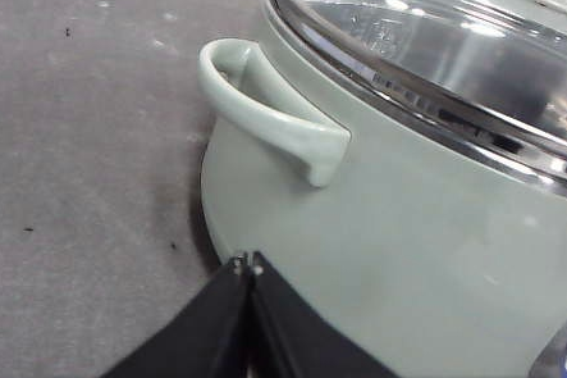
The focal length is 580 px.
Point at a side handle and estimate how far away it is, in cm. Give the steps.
Pixel: (270, 108)
Endpoints: (204, 46), (334, 173)
Span in pixels = √((334 - 204)² + (173 - 46)²) = 182 px
Physical span ≈ 7.5 cm
Distance = focal length × physical span / span in pixels = 580 × 7.5 / 182 = 23.9 cm
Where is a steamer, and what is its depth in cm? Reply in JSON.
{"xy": [430, 231], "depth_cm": 20.1}
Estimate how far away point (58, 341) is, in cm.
24.5
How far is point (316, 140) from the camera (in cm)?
20.7
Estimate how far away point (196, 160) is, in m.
0.381
